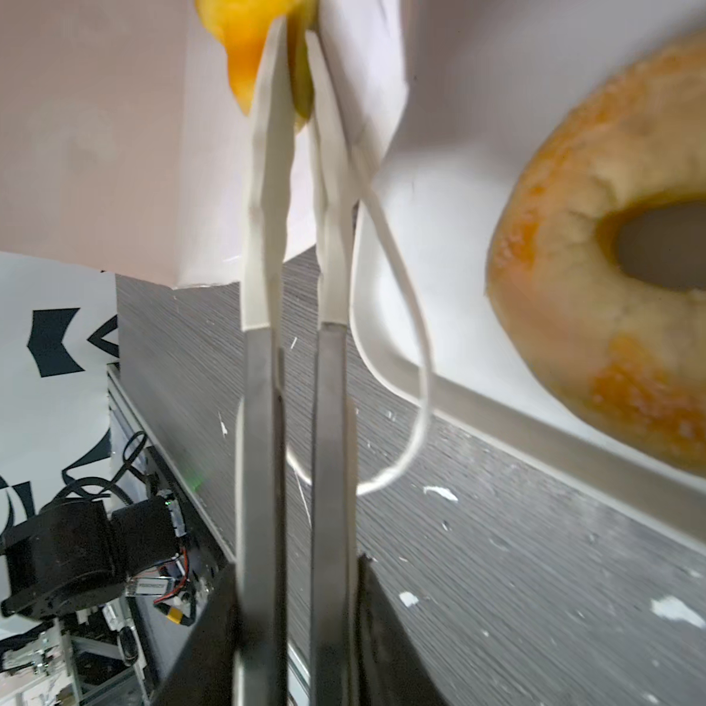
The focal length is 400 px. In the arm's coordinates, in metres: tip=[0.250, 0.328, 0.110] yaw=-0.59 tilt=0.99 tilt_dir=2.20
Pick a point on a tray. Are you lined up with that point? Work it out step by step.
Tray: pixel (462, 293)
Where the gripper would land if lowered vertically: (500, 471)
Gap right in the picture ≈ -0.017 m
Gap up in the picture ≈ 0.062 m
Picture right, in the arm's axes = (cos(yaw), sin(yaw)) = (cos(-0.59), sin(-0.59)) = (0.831, -0.556)
Picture up, in the arm's axes = (-sin(yaw), cos(yaw)) = (0.556, 0.831)
Move = gap right × picture right + gap up × picture up = -0.017 × (0.831, -0.556) + 0.062 × (0.556, 0.831) = (0.020, 0.061) m
Target = tip + move = (0.250, 0.328) + (0.020, 0.061) = (0.270, 0.389) m
Distance to move = √(0.020² + 0.061²) = 0.064 m
Lined up (within 0.02 m)? 0.064 ≥ 0.02, so no
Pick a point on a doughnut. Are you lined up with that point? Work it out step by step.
Doughnut: pixel (675, 379)
Where the gripper would land if lowered vertically: (500, 471)
Gap right in the picture ≈ 0.051 m
Gap up in the picture ≈ 0.048 m
Picture right, in the arm's axes = (cos(yaw), sin(yaw)) = (cos(-0.59), sin(-0.59)) = (0.831, -0.556)
Picture up, in the arm's axes = (-sin(yaw), cos(yaw)) = (0.556, 0.831)
Move = gap right × picture right + gap up × picture up = 0.051 × (0.831, -0.556) + 0.048 × (0.556, 0.831) = (0.069, 0.012) m
Target = tip + move = (0.250, 0.328) + (0.069, 0.012) = (0.319, 0.340) m
Distance to move = √(0.069² + 0.012²) = 0.070 m
Lined up (within 0.02 m)? 0.070 ≥ 0.02, so no
